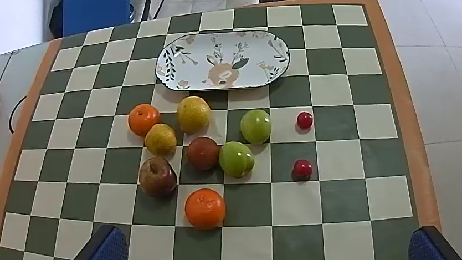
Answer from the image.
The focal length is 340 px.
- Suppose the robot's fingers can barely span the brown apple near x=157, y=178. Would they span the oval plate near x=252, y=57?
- No.
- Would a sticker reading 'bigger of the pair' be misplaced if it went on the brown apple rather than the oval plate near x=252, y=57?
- Yes.
